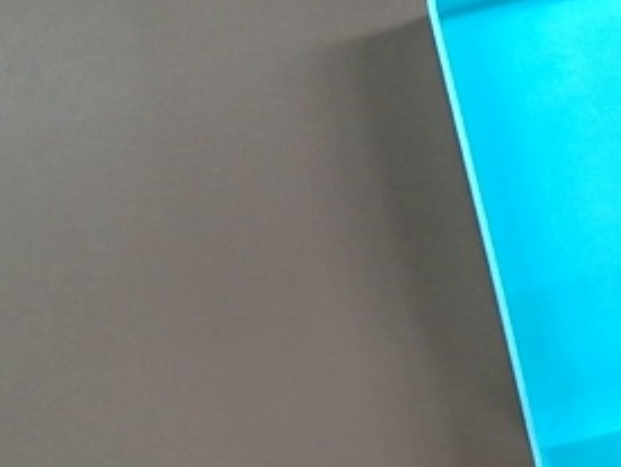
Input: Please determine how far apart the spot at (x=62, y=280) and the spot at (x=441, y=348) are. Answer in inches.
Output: 10.0 in
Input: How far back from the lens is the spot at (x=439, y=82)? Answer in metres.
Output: 0.559 m
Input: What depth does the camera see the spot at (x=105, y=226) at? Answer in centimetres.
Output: 58.4 cm
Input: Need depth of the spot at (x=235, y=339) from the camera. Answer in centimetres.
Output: 58.8 cm
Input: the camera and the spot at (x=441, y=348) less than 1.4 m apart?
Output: yes
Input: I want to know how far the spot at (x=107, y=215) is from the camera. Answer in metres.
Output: 0.582 m
